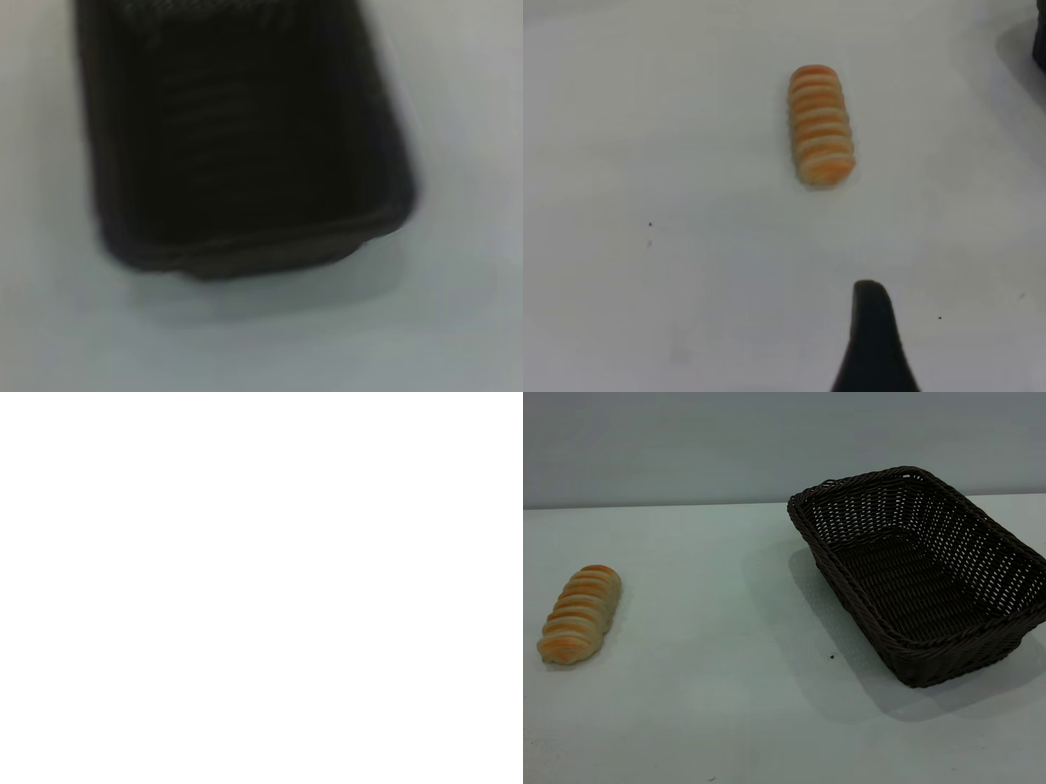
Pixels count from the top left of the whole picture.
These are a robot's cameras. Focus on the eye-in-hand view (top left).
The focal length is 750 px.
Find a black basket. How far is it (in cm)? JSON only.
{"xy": [239, 132], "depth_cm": 58.8}
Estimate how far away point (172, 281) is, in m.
0.542
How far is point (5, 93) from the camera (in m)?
0.626
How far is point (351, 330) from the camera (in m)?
0.514
